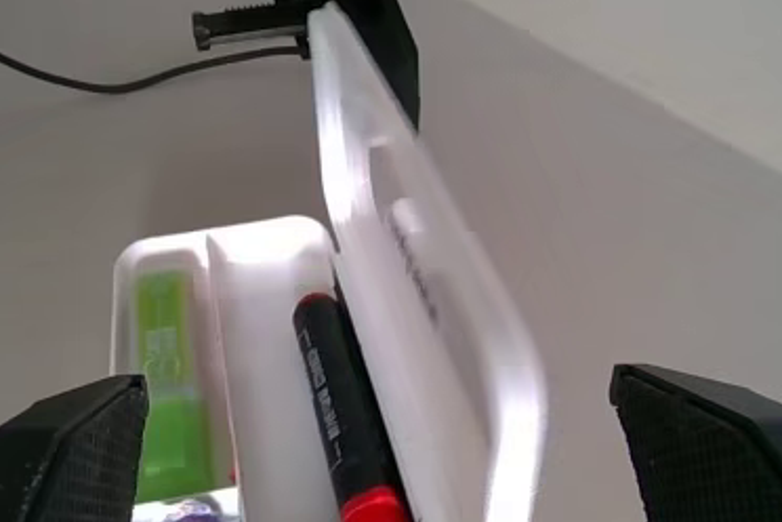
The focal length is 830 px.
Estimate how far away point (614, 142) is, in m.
0.427
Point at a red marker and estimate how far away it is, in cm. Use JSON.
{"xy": [347, 438], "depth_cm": 25.4}
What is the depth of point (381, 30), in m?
0.309
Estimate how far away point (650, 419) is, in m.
0.095
